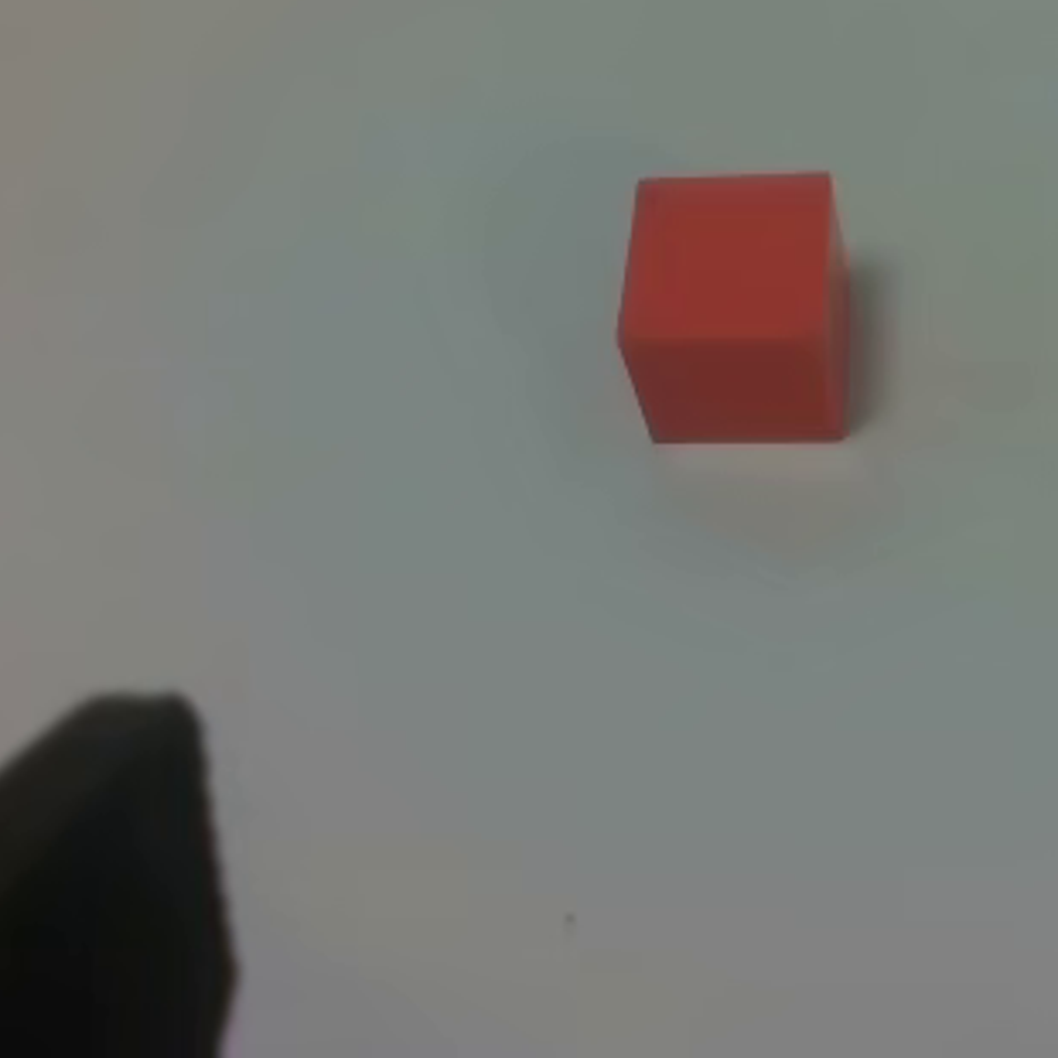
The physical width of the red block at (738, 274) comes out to 43 millimetres.
